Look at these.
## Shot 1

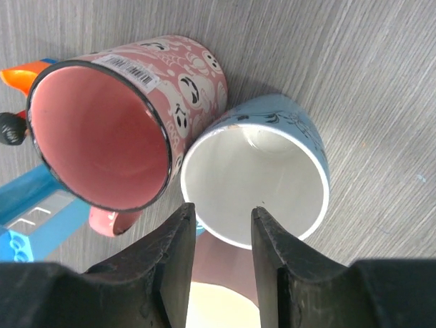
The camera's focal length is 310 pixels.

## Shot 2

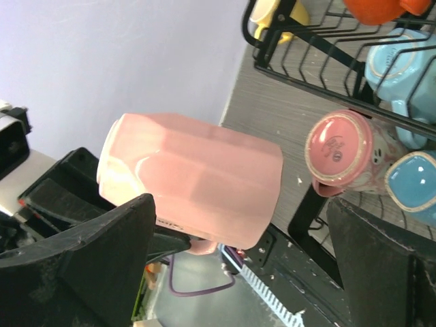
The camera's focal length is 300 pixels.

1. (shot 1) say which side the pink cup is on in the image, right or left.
Left.
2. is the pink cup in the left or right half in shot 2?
Right.
